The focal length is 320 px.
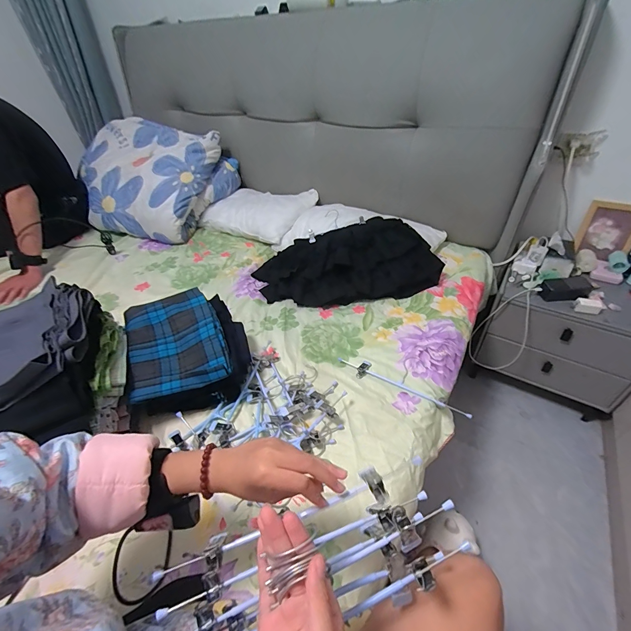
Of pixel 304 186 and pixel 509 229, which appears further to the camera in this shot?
pixel 304 186

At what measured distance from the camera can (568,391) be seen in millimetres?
1049

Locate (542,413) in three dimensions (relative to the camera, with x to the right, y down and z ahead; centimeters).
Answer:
(78.3, 33.8, 111.3)

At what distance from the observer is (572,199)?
1.065 m

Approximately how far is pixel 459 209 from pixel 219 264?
0.831 meters

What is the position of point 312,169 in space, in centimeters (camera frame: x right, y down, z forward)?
(-1.3, -55.1, 121.8)

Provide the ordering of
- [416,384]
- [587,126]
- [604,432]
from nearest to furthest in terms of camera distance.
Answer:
[416,384], [587,126], [604,432]

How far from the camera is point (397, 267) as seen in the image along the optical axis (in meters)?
0.974

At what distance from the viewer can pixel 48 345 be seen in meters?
0.495

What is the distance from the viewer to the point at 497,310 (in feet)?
3.327

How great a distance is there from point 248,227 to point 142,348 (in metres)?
0.693

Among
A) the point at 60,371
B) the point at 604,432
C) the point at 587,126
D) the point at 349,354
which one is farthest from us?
the point at 604,432

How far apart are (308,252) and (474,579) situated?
0.875 m

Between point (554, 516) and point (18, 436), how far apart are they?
1178mm

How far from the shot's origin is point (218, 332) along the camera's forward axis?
0.699 meters

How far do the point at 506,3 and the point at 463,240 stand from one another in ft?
1.965

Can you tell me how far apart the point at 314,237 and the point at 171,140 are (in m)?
0.743

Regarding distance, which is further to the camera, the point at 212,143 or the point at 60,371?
the point at 212,143

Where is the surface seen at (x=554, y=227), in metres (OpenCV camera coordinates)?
(0.820, -0.300, 1.106)

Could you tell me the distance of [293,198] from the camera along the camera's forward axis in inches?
50.10

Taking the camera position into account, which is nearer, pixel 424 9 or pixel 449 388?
pixel 449 388

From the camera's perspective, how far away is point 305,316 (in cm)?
91.9

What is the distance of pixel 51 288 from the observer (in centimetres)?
57.7
